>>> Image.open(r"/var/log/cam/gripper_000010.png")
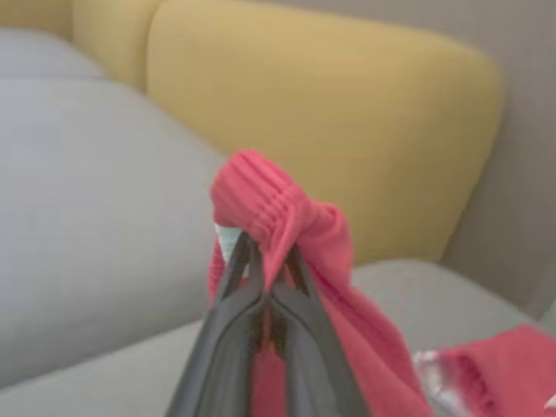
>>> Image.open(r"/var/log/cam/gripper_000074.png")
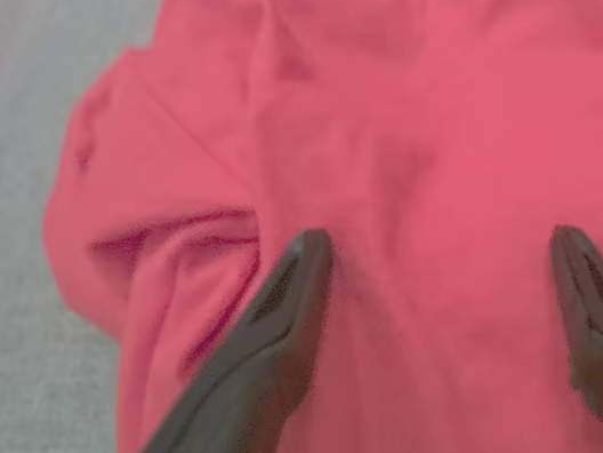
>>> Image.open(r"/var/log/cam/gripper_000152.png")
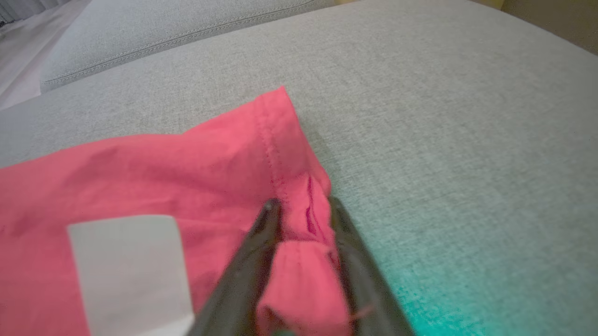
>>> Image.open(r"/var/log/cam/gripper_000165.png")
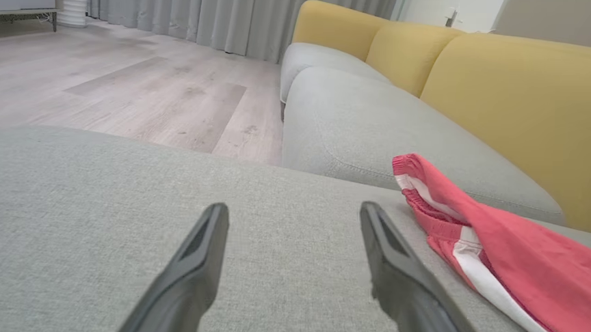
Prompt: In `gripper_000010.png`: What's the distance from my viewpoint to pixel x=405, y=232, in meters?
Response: It's 0.705 m away.

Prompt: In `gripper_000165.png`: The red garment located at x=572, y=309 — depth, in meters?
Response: That's 0.238 m.

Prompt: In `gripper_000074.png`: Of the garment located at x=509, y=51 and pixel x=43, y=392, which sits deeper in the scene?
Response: Pixel x=43, y=392 is further.

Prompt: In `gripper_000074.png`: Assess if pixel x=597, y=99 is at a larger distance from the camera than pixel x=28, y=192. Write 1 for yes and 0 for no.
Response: 0

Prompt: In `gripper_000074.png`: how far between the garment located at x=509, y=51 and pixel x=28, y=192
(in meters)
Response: About 0.166 m, straight-line.

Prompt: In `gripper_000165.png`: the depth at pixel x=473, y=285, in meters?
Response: Roughly 0.263 m from the viewpoint.

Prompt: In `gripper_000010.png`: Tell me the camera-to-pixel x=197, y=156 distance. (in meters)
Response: Maybe 0.837 m.

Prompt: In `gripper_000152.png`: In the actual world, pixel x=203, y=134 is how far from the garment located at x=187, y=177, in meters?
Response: About 0.024 m apart.

